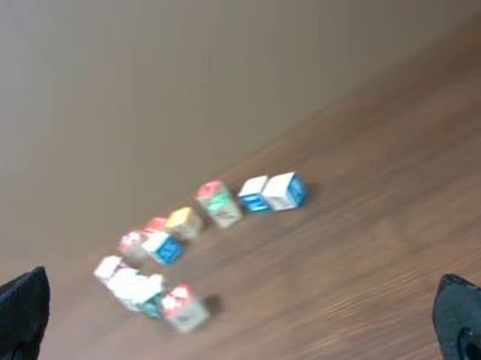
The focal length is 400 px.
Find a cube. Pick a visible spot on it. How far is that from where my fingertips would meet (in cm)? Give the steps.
Where the fingertips would meet: pixel (240, 293), depth: about 9.5 cm
Cube: pixel (285, 189), depth: about 43.9 cm
Ahead = object depth - fingertip depth = 43.9 - 9.5 = 34.4 cm
Right of the fingertips: about 4.8 cm
Down from the fingertips: about 1.2 cm
Straight-line distance = sqrt(ahead^2 + right^2 + down^2) = sqrt(34.4^2 + 4.8^2 + 1.2^2) = 34.8 cm
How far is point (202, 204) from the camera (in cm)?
60.1
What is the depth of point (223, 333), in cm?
35.8
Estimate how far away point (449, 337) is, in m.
0.088
